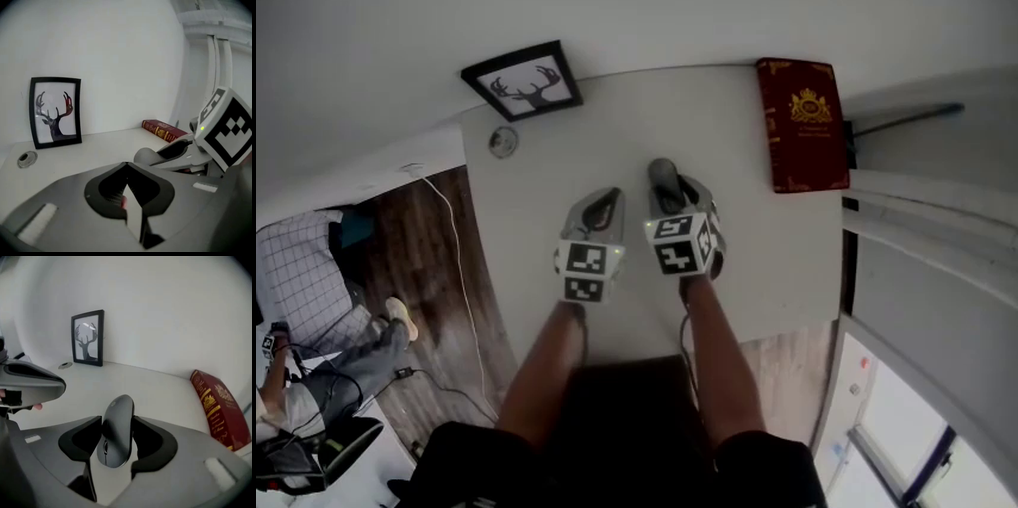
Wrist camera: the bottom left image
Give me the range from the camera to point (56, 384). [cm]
around 7.5 centimeters

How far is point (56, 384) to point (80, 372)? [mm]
around 177 millimeters

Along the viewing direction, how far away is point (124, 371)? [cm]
around 26.4 centimeters

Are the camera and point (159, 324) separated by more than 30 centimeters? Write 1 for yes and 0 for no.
0

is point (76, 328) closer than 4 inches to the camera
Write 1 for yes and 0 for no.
0

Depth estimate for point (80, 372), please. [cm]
around 23.5 centimeters

